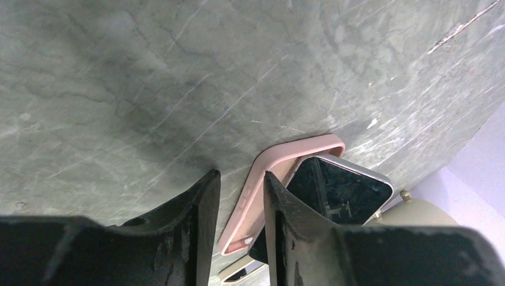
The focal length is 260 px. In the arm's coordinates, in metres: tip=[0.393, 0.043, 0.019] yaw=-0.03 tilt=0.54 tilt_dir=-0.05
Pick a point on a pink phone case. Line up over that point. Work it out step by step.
Pink phone case: at (276, 160)
Going straight down, the gripper lands at: (233, 163)
Gap right in the image ≈ 0.023 m
Gap up in the image ≈ 0.000 m
Image right, in the arm's axes = (cos(yaw), sin(yaw)) = (cos(-0.03), sin(-0.03)) = (1.000, -0.030)
Image up, in the arm's axes = (-sin(yaw), cos(yaw)) = (0.030, 1.000)
Move = gap right * image right + gap up * image up = 0.023 * (1.000, -0.030) + 0.000 * (0.030, 1.000) = (0.023, -0.001) m
Target = tip + move = (0.393, 0.043) + (0.023, -0.001) = (0.416, 0.042) m
Distance to move = sqrt(0.023^2 + (-0.001)^2) = 0.023 m
Lined up already (within 0.02 m)? 0.023 >= 0.02, so no
